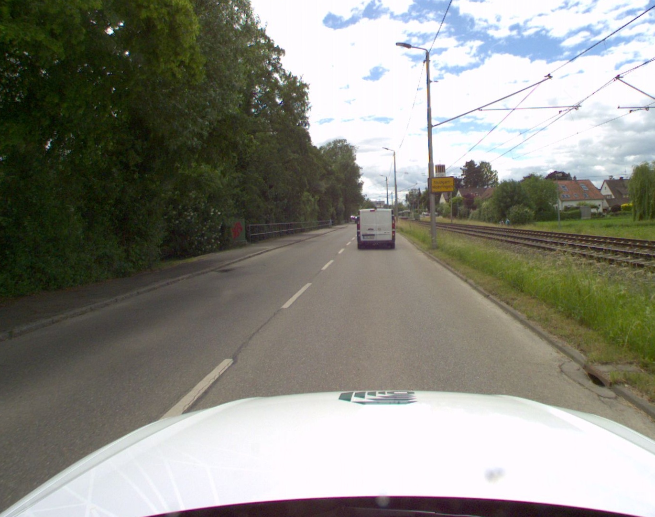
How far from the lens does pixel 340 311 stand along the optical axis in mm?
7632

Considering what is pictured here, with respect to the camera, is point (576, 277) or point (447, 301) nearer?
point (576, 277)

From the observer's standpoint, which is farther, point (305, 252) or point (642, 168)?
point (642, 168)

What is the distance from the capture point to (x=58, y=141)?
11.5 meters

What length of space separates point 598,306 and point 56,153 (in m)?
11.2

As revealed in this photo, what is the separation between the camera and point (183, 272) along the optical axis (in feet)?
48.6

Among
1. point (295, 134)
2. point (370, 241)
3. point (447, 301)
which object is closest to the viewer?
point (447, 301)

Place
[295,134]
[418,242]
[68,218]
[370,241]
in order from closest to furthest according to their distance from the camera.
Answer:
[68,218] < [370,241] < [418,242] < [295,134]

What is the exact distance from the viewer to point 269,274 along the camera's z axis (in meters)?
13.6

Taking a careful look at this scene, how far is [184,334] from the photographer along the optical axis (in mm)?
6675

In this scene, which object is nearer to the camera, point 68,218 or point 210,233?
point 68,218

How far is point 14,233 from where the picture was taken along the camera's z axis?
429 inches

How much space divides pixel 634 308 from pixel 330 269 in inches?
382

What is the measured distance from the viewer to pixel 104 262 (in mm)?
13953

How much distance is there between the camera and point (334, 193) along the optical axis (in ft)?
237

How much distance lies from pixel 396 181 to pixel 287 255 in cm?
3313

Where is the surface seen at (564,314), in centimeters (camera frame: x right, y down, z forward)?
(326, 76, 614)

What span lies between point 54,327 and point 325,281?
5584mm

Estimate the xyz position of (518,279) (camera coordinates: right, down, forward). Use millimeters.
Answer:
(3688, 393, 8611)

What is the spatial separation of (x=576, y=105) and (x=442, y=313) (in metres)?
16.0

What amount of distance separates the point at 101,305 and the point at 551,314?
811cm

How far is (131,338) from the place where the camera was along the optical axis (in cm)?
661

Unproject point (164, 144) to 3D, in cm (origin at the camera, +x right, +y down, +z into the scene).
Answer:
(-498, -354, 1475)
